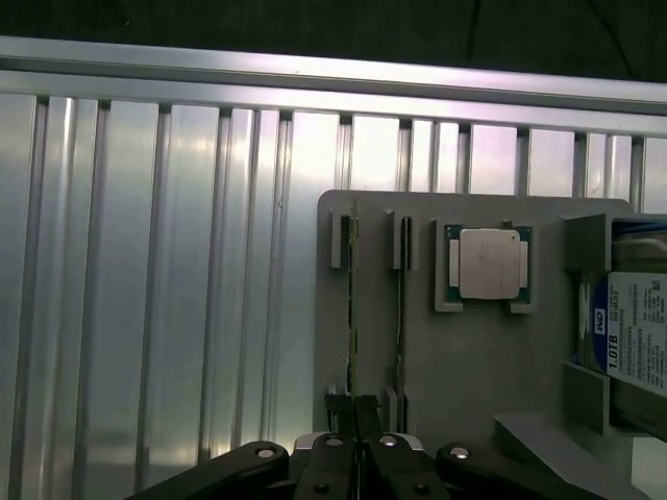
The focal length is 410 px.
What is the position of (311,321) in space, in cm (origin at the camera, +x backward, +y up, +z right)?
(-26.4, -4.3, -1.4)

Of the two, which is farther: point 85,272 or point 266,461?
point 85,272

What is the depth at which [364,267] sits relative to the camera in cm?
26.1

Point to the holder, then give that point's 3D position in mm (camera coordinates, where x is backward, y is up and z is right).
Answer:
(459, 376), at (-260, -78, 80)

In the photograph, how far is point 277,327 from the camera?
266 millimetres

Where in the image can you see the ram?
(351,314)

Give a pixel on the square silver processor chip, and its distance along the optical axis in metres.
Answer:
[490,264], 0.249 metres

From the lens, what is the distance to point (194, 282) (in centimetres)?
26.5

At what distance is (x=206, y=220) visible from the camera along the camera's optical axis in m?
0.267

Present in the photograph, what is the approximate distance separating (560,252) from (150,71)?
29.4 centimetres

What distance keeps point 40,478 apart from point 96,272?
13.6cm

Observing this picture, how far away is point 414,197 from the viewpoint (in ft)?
0.867

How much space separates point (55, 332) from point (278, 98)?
0.210 m

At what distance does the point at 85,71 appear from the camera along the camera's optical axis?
10.59 inches

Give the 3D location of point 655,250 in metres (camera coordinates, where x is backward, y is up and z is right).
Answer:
(-0.201, 0.002, 0.160)

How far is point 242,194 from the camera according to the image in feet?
0.880

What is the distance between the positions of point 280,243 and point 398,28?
3.583ft

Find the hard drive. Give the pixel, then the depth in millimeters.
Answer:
(631, 333), 214 millimeters

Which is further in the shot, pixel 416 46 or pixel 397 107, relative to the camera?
pixel 416 46

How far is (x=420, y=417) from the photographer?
0.259 m

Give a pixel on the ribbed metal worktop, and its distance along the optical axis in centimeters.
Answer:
(157, 261), 26.5 centimeters
